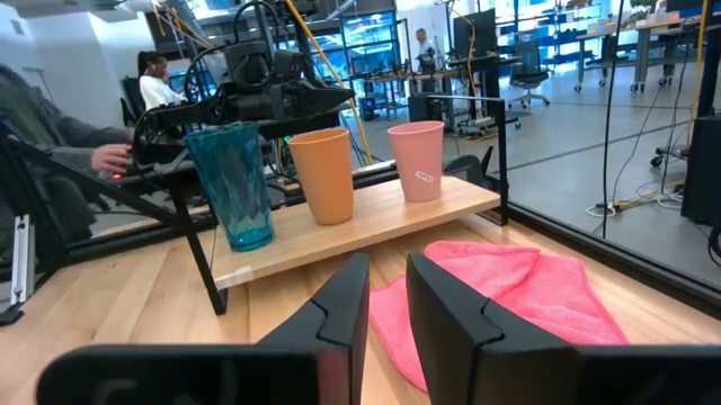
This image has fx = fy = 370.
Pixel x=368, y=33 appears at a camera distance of four hundred eighty-four centimetres.
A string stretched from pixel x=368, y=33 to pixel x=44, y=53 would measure three hundred eighty-seven centimetres.
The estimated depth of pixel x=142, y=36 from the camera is four hundred sixty centimetres.
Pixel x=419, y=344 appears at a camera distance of nine centimetres.
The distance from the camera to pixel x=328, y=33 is four hundred eighty-two centimetres.
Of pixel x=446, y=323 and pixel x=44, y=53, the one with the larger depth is pixel x=44, y=53.
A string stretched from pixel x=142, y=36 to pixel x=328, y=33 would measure two hundred thirty-six centimetres.
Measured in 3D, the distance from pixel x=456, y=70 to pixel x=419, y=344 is four hundred eighty-six centimetres.
